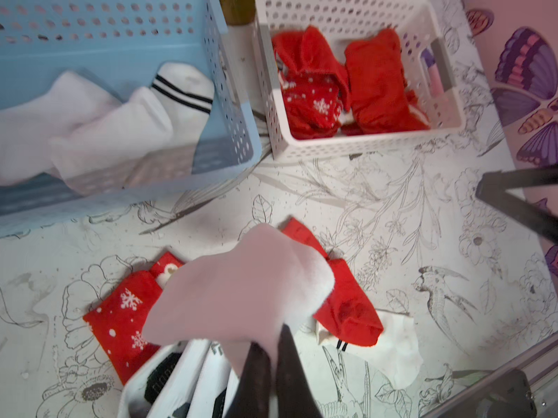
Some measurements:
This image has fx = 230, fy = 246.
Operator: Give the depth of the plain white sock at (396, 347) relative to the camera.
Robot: 35.5cm
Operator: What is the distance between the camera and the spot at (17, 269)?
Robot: 23.9cm
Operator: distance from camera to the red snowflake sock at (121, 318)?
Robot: 24.0cm
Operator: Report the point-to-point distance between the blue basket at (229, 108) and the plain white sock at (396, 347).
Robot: 39.5cm
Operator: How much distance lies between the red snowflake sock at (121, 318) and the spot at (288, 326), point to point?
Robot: 23.1cm
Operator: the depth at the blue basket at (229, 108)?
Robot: 29.1cm
